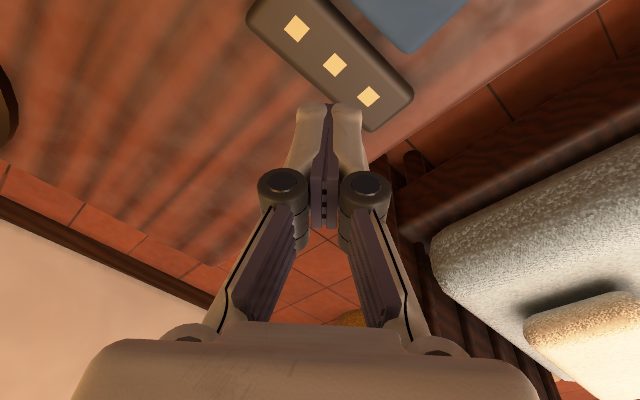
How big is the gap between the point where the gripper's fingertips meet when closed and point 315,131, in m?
0.015

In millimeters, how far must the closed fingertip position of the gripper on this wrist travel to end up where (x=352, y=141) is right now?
19

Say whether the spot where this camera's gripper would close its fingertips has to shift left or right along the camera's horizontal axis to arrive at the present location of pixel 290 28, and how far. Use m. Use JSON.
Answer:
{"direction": "left", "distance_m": 0.022}

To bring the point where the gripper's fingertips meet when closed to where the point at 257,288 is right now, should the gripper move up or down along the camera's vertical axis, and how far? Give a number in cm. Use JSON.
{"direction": "down", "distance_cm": 4.0}

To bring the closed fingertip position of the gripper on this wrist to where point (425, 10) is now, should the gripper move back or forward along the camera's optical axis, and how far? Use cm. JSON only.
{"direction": "forward", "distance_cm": 7.6}

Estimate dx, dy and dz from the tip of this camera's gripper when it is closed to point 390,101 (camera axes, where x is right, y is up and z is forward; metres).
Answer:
(0.050, 0.055, 0.130)

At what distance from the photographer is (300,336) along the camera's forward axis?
0.062 metres

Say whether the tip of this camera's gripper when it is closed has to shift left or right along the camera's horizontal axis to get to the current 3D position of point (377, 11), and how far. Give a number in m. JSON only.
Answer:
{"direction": "right", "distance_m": 0.032}

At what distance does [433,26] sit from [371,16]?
0.039 metres

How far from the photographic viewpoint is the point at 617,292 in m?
0.783

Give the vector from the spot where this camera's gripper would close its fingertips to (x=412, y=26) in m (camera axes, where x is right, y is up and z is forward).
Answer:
(0.054, 0.088, 0.083)

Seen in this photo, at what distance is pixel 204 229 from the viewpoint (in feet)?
1.359

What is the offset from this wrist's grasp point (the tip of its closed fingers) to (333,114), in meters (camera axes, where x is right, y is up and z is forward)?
(0.002, 0.012, -0.006)

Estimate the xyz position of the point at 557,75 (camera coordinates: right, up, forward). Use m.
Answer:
(0.708, 0.371, 1.052)

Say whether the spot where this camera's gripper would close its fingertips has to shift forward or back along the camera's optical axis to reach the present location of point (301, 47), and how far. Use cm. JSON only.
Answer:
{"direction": "forward", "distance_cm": 10.6}

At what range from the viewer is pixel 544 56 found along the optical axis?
3.330 ft

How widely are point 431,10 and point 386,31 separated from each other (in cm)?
2.8

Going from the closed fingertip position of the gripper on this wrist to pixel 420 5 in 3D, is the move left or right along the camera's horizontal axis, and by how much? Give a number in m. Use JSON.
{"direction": "right", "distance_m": 0.057}

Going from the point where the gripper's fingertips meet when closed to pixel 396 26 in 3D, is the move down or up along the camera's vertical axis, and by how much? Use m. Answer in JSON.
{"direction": "up", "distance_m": 0.088}

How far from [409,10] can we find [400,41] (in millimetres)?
19
